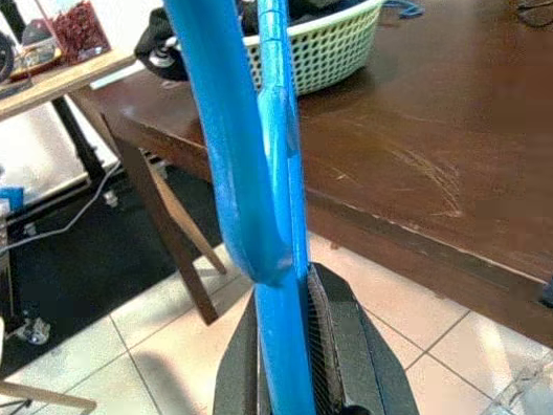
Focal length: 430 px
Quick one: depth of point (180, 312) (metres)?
roughly 1.229 metres
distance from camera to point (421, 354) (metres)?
roughly 0.948 metres
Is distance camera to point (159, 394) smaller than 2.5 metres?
yes
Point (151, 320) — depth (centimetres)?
roughly 123.8 centimetres
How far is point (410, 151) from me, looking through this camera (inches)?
roughly 13.2 inches
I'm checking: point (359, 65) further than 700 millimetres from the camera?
no
